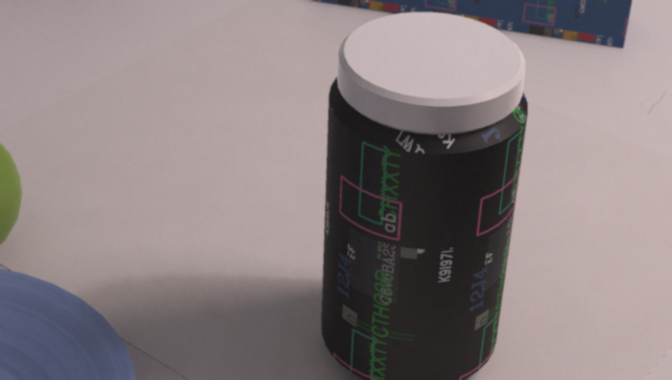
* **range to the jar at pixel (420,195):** 470 mm
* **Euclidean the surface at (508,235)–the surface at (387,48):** 91 mm
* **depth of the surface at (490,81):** 463 mm
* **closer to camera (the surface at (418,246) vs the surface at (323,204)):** the surface at (418,246)
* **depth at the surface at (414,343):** 512 mm
